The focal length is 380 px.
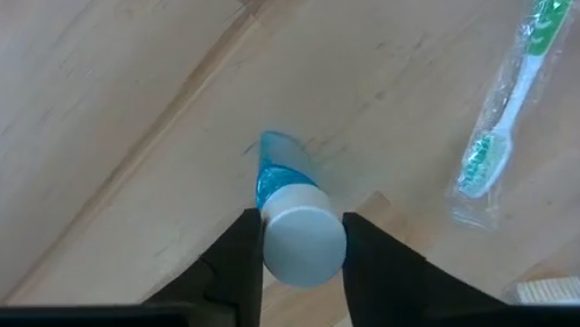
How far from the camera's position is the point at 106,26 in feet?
0.539

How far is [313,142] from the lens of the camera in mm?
183

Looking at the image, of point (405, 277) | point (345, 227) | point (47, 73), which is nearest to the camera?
point (405, 277)

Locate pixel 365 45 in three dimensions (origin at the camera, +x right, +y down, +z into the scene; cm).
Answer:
(3.4, -5.3, 17.2)

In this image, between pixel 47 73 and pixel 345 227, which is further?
pixel 47 73

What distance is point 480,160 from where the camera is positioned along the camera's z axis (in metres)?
0.181

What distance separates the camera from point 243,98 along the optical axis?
0.176 metres

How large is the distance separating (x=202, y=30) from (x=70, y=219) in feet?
0.391

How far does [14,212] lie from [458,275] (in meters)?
0.237

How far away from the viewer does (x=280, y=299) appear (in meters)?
0.208

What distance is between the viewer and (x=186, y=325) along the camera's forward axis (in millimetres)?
35

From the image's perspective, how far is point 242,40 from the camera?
169mm

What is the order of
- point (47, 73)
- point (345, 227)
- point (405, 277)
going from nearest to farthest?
point (405, 277), point (345, 227), point (47, 73)

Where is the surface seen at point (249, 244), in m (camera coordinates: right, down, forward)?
(-0.009, 0.018, 0.083)

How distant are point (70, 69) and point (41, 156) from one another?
0.047m

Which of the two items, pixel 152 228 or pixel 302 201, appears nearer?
pixel 302 201

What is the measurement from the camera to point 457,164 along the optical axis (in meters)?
0.189

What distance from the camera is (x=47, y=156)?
18.0 centimetres

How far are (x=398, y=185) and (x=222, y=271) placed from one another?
138mm

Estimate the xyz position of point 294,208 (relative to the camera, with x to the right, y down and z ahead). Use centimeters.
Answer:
(0.1, 1.2, 9.6)

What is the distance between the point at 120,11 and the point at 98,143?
6.3 centimetres

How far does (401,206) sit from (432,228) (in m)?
0.021

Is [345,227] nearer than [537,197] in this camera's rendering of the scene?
Yes
